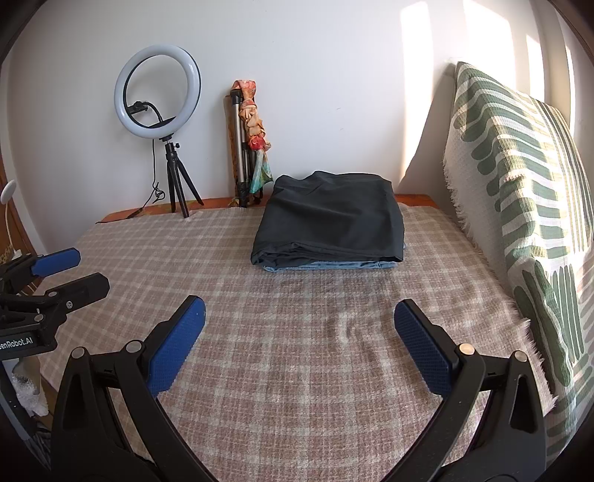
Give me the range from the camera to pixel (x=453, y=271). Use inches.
13.0in
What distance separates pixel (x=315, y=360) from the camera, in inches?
9.3in
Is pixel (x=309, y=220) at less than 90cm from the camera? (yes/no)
Yes
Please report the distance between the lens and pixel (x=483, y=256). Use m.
0.354m
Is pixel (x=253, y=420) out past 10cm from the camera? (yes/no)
Yes
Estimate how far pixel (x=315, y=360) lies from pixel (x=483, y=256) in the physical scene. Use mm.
389mm
